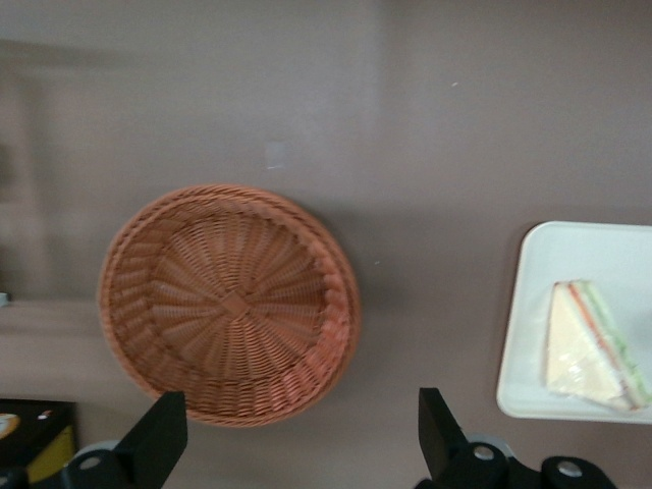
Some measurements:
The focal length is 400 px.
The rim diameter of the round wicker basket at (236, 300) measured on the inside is 0.28m.
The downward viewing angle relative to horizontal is 78 deg.
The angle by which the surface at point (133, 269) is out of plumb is 32 deg.
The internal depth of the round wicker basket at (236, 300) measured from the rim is 0.05m.
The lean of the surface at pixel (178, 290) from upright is 86 deg.
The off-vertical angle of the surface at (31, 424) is 3 deg.
